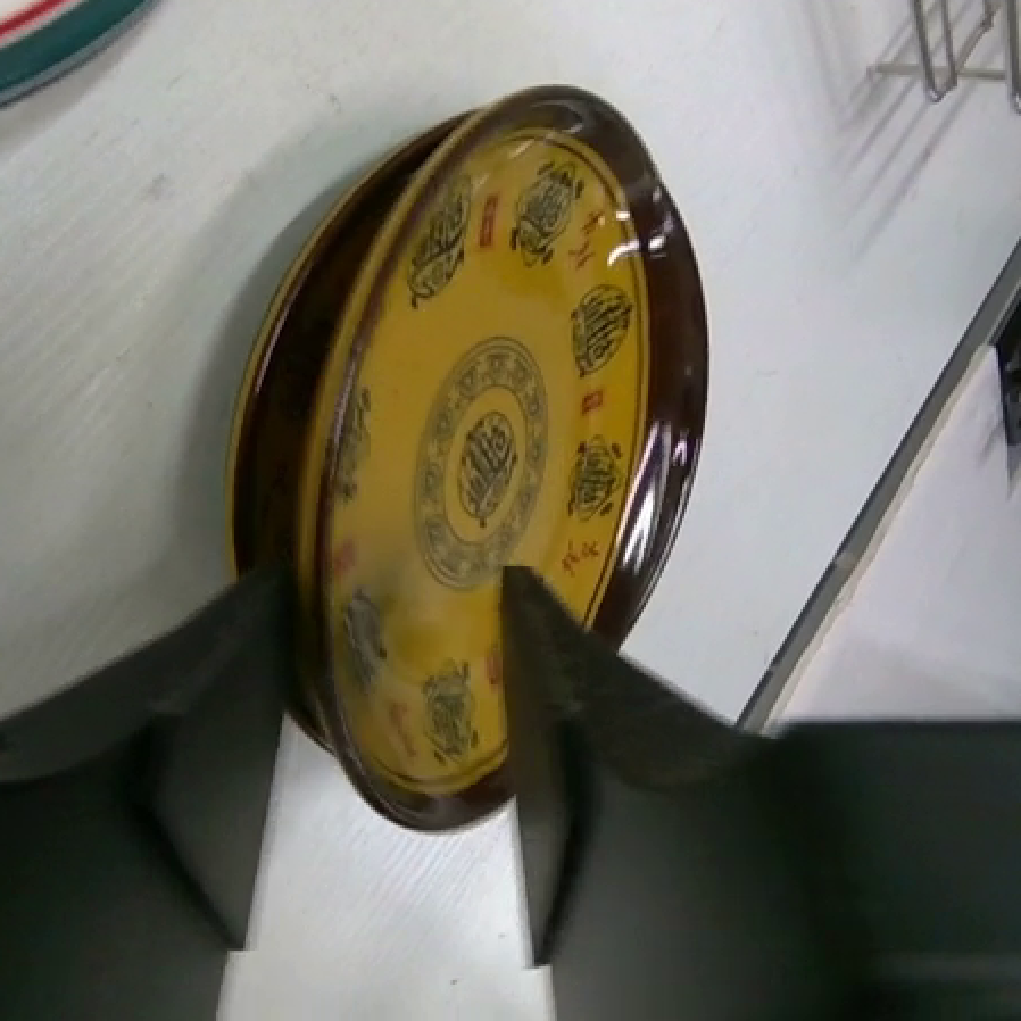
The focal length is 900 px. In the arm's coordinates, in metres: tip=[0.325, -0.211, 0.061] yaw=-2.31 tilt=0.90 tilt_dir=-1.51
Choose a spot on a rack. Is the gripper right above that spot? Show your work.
Rack: pixel (951, 53)
Where the gripper would land: (337, 557)
Gap right in the picture ≈ 0.288 m
Gap up in the picture ≈ 0.118 m
Picture right, in the arm's axes = (cos(yaw), sin(yaw)) = (cos(-2.31), sin(-2.31)) = (-0.674, -0.739)
Picture up, in the arm's axes = (-sin(yaw), cos(yaw)) = (0.739, -0.674)
Move = gap right × picture right + gap up × picture up = 0.288 × (-0.674, -0.739) + 0.118 × (0.739, -0.674) = (-0.107, -0.292) m
Goal = tip + move = (0.325, -0.211) + (-0.107, -0.292) = (0.218, -0.503) m
Length of the move = √((-0.107)² + (-0.292)²) = 0.311 m
Lined up (within 0.02 m)? 0.311 ≥ 0.02, so no
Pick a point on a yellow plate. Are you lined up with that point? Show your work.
Yellow plate: pixel (512, 408)
Where the gripper would land: (337, 557)
Gap right in the picture ≈ 0.058 m
Gap up in the picture ≈ 0.018 m
Picture right, in the arm's axes = (cos(yaw), sin(yaw)) = (cos(-2.31), sin(-2.31)) = (-0.674, -0.739)
Picture up, in the arm's axes = (-sin(yaw), cos(yaw)) = (0.739, -0.674)
Move = gap right × picture right + gap up × picture up = 0.058 × (-0.674, -0.739) + 0.018 × (0.739, -0.674) = (-0.026, -0.055) m
Goal = tip + move = (0.325, -0.211) + (-0.026, -0.055) = (0.299, -0.266) m
Length of the move = √((-0.026)² + (-0.055)²) = 0.061 m
Lined up (within 0.02 m)? 0.061 ≥ 0.02, so no
